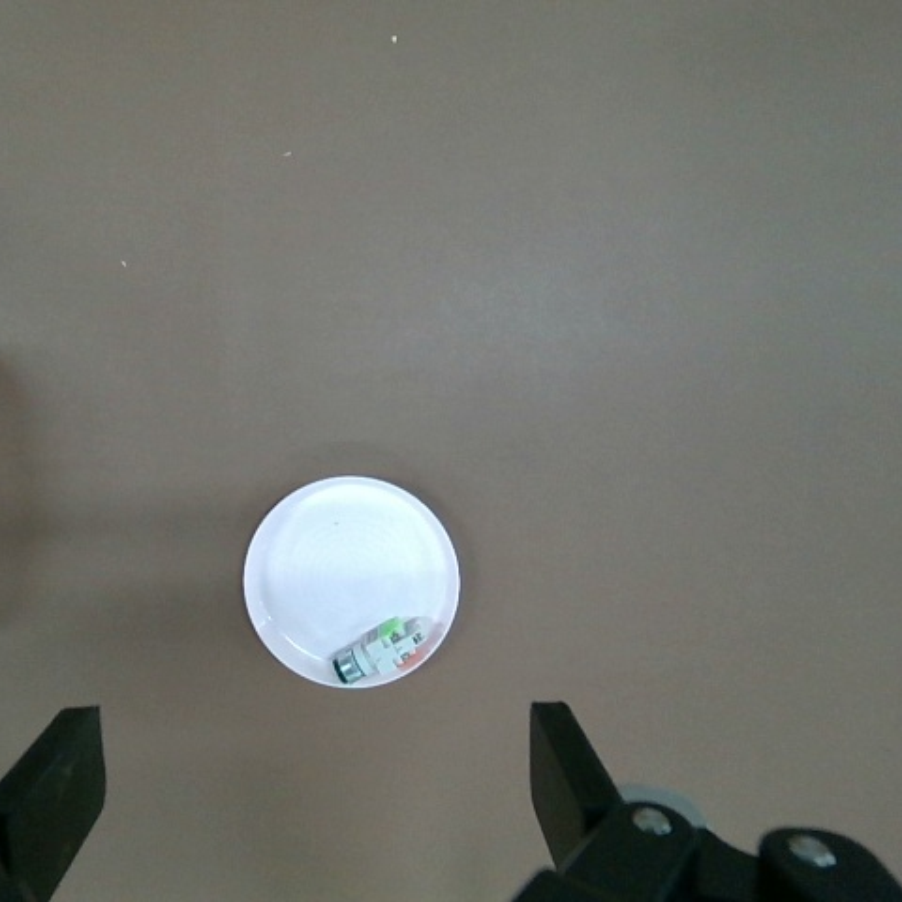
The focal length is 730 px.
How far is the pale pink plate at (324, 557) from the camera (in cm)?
62.5
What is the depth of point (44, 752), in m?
0.13
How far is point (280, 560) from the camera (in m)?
0.63
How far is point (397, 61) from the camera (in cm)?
60.3
